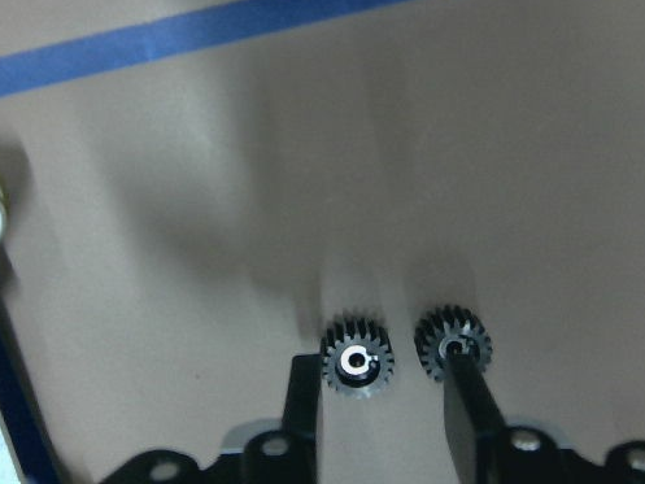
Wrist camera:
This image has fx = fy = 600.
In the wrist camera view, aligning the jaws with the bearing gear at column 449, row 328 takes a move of 2 centimeters right and 1 centimeter up.
